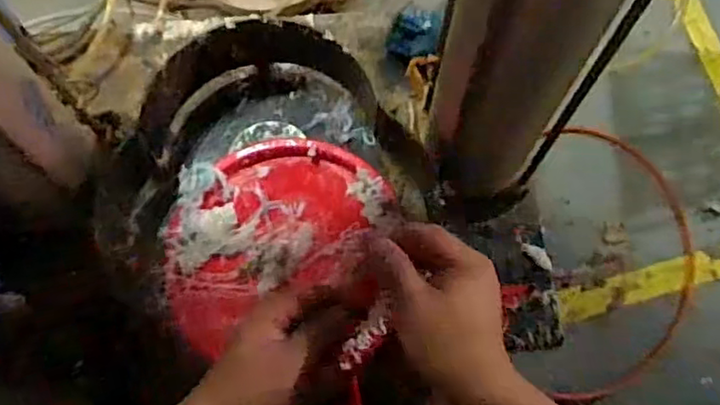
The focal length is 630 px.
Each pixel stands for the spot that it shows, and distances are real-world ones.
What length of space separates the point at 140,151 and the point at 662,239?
807 mm

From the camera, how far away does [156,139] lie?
807mm

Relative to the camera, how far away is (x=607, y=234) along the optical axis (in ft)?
3.315

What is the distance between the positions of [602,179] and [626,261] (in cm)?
13.8

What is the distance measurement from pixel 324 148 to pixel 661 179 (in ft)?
1.894

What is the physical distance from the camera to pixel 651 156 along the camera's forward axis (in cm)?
103.4

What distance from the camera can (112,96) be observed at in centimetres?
86.7

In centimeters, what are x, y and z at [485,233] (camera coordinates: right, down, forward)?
(16.3, 4.0, 82.0)

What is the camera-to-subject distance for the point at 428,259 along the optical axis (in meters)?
0.440

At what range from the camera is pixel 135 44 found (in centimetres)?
89.4

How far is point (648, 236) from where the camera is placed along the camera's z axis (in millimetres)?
1029

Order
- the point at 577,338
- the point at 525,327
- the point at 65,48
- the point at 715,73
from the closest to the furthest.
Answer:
1. the point at 525,327
2. the point at 65,48
3. the point at 577,338
4. the point at 715,73

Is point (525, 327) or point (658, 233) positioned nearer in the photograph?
point (525, 327)

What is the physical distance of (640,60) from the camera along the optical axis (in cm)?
100.3

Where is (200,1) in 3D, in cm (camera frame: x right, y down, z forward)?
(-28.9, -36.5, 114.2)

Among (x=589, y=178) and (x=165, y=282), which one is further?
(x=589, y=178)

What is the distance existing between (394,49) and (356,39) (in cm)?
5.6

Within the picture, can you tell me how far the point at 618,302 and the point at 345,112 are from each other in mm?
511

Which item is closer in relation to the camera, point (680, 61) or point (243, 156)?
point (243, 156)

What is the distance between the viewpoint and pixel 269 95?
863 millimetres

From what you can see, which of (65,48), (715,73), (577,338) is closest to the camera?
(65,48)

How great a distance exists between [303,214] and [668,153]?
0.607 m

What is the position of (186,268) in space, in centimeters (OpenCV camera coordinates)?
(-21.4, 8.1, 77.8)
